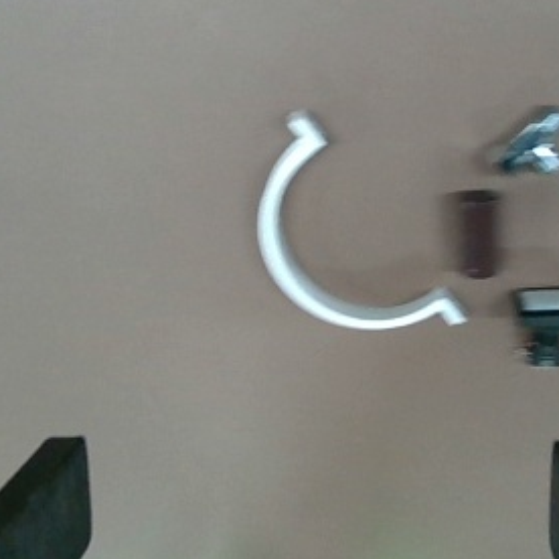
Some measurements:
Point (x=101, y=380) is 0.00 meters above the table.
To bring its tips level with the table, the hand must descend 0.43 meters.
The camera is 0.56 meters above the table.
